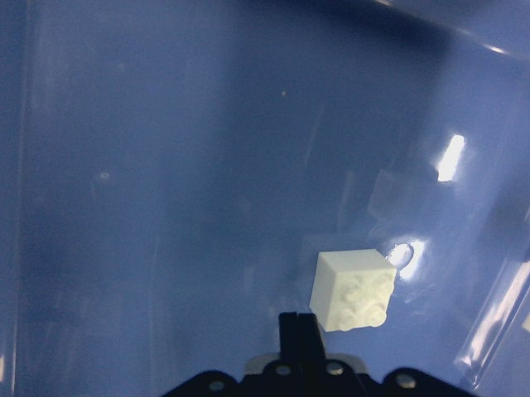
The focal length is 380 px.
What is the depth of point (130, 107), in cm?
13.2
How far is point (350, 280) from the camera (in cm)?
16.7
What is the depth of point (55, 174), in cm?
13.2
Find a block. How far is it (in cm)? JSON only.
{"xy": [354, 280], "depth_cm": 16.8}
